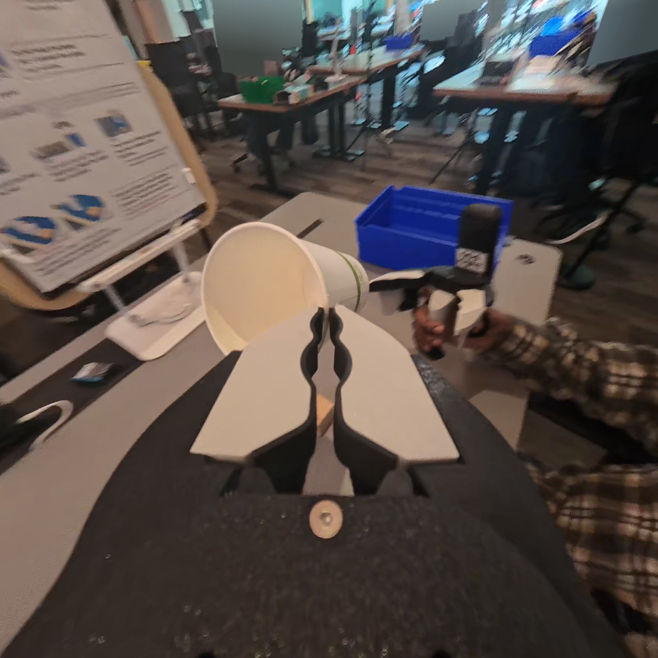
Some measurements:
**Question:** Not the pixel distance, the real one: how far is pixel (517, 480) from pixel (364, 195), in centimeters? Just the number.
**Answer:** 278.6

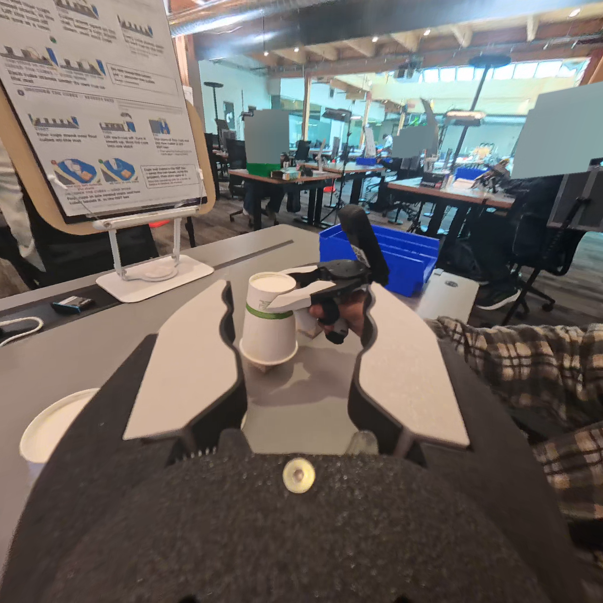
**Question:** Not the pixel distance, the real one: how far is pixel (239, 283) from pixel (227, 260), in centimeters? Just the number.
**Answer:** 14.9

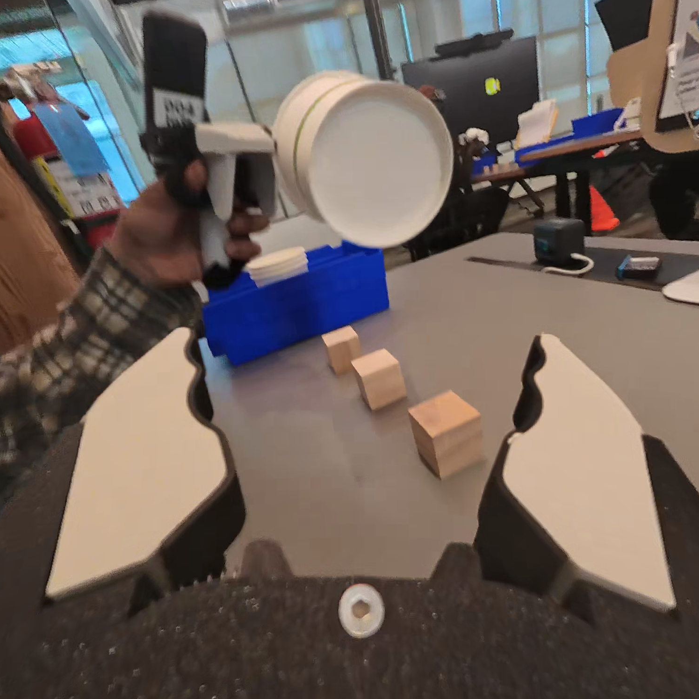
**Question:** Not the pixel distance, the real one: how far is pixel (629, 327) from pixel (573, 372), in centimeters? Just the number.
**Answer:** 34.9

